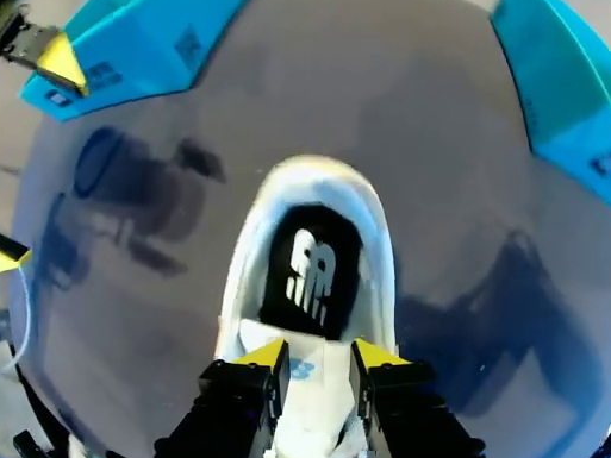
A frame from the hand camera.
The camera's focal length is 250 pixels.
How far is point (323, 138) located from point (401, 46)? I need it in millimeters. roughly 169 millimeters
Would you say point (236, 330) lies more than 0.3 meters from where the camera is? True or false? false
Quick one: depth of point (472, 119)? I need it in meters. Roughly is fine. roughly 0.21 meters
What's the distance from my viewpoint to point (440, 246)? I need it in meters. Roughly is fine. roughly 0.20 meters
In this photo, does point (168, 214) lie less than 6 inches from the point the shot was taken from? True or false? false
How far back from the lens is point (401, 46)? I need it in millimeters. roughly 226 millimeters
